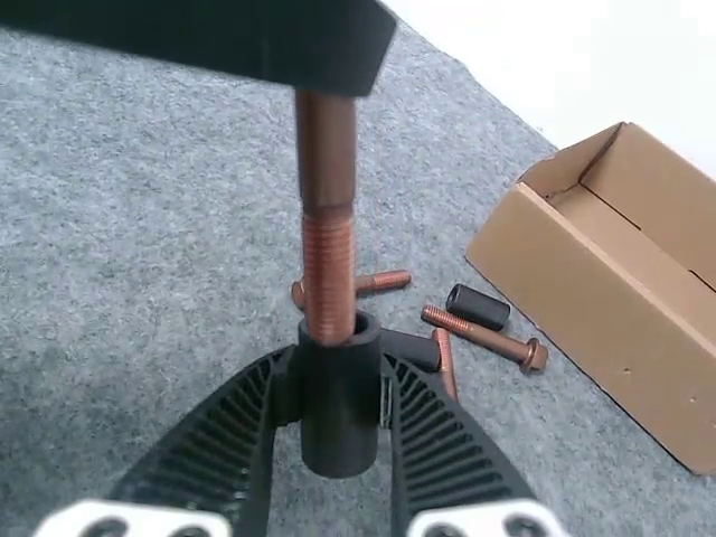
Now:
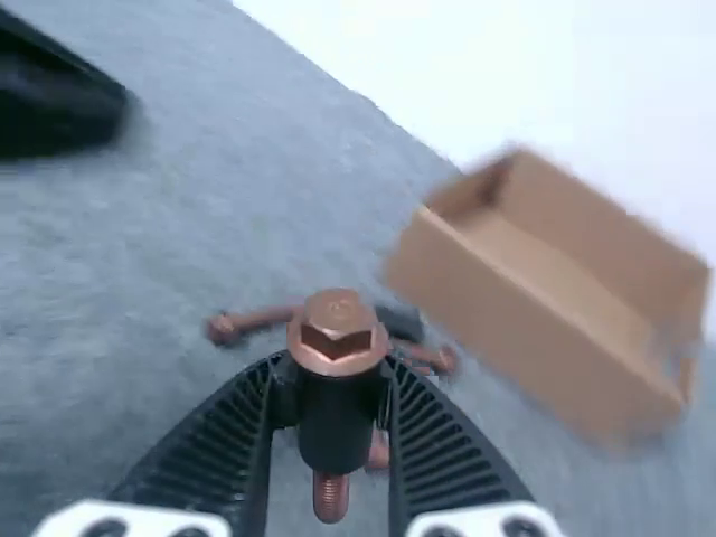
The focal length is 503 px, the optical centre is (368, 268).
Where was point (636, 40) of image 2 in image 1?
out of view
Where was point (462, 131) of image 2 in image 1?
[566, 106]
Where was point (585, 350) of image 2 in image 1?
[696, 363]
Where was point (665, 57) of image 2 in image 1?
out of view
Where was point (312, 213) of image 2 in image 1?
[401, 181]
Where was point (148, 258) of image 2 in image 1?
[239, 214]
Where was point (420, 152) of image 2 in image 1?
[515, 126]
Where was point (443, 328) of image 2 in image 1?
[531, 318]
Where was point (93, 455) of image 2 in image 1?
[179, 406]
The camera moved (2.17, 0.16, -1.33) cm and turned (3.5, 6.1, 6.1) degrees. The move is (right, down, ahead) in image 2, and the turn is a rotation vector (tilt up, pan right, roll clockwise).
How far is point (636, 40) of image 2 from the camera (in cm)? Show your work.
In image 1: out of view, so can't triangulate
Depth ~ 39.5 cm
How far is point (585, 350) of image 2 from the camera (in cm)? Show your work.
In image 1: (696, 363)
Lens distortion: small
Without the rotation = (696, 363) rotated by (-3.5, -6.1, -6.1) degrees = (637, 357)
Shift in x = 637 - 585 = 52 px
Pixels from centre = 637 - 368 = 269 px
Depth = (focal length * move right - pixels from centre * move ahead) / shift = (503 * 2.17 - 269 * (-1.33)) / 52 = (1091.51 - (-357.77)) / 52 = 1449.28 / 52 = 27.9 cm
